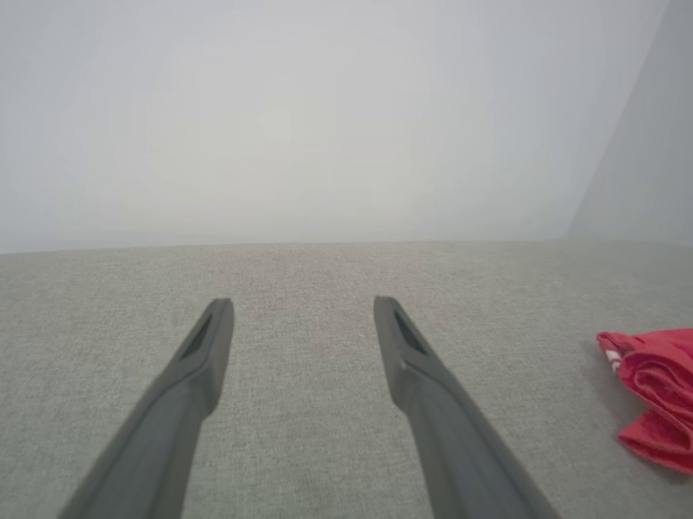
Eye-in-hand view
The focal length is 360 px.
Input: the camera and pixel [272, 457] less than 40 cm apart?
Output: yep
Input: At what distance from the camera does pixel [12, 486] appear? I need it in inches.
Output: 5.9 in
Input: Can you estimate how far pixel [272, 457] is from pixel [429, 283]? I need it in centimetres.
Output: 20.7 cm
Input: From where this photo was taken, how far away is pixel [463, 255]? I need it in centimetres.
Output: 39.9 cm
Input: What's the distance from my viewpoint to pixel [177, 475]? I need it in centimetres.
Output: 6.2 cm
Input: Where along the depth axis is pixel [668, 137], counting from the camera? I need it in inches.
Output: 26.1 in
